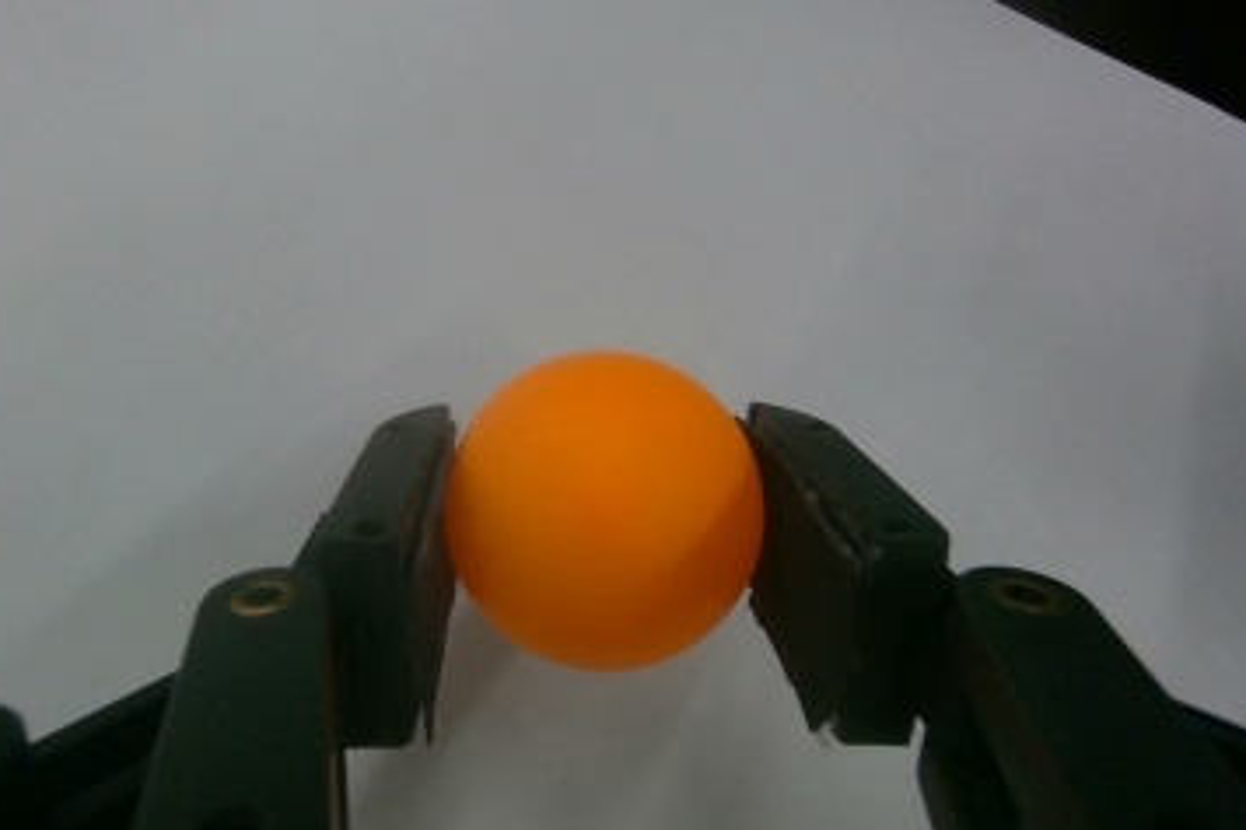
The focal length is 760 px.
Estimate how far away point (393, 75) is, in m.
0.203
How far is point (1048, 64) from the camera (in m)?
0.278
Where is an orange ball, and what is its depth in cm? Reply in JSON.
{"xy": [603, 485], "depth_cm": 7.0}
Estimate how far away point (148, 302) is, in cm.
15.1
